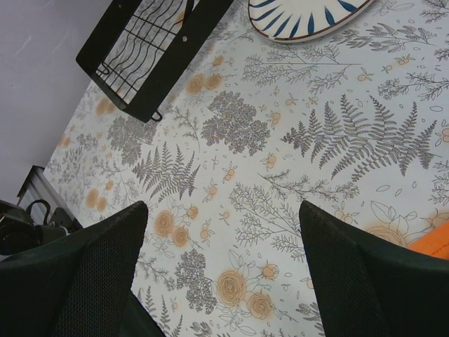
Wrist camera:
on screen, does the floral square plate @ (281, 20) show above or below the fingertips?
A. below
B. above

B.

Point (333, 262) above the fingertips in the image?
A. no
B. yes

A.

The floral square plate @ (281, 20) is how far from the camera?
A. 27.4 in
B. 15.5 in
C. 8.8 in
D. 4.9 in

B.

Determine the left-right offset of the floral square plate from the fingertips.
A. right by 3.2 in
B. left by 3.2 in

A.

